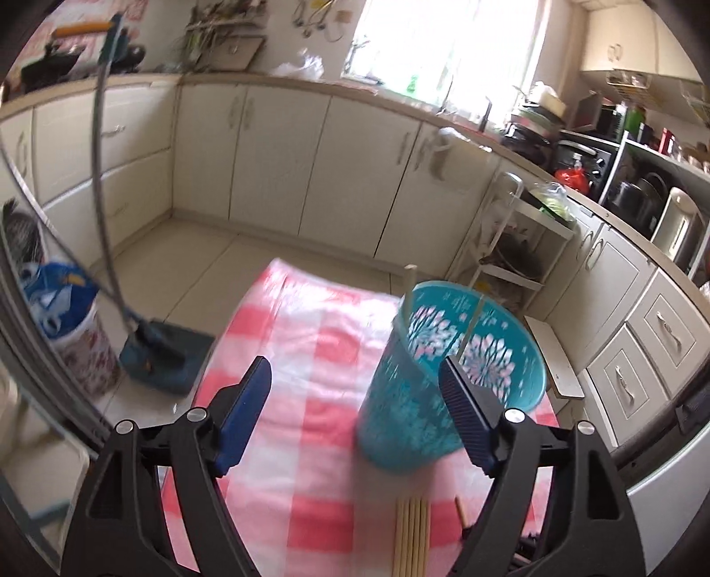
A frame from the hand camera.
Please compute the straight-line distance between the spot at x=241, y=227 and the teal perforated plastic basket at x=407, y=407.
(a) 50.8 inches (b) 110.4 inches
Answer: a
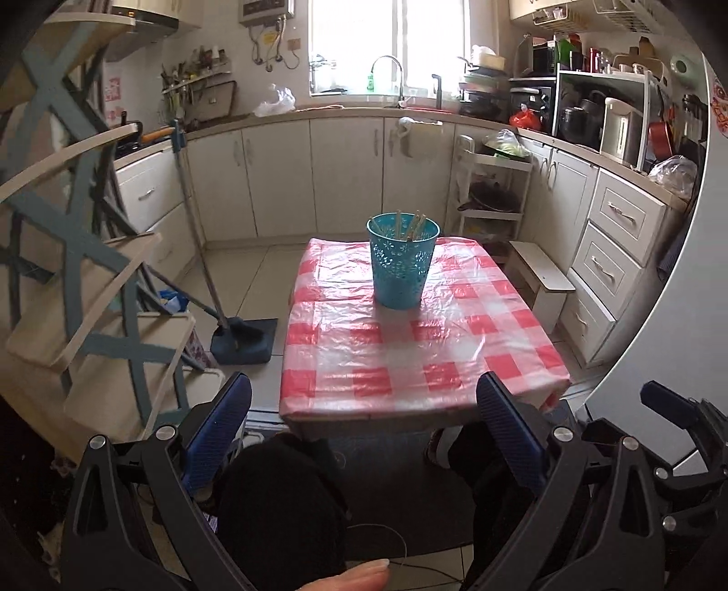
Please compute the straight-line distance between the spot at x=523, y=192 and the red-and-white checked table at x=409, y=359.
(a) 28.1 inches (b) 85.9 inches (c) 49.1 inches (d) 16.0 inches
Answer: c
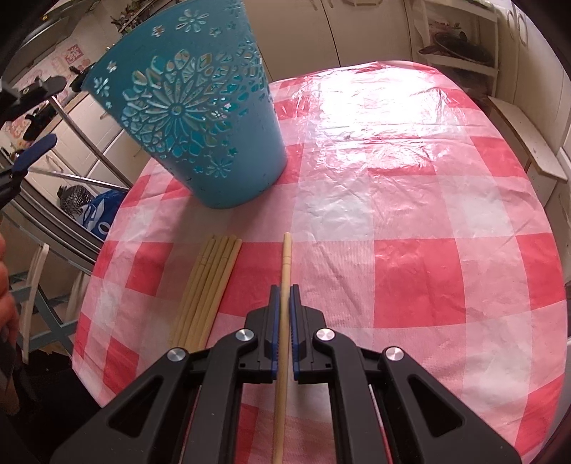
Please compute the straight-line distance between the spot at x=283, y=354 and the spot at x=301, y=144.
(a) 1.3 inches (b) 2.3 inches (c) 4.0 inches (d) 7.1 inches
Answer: d
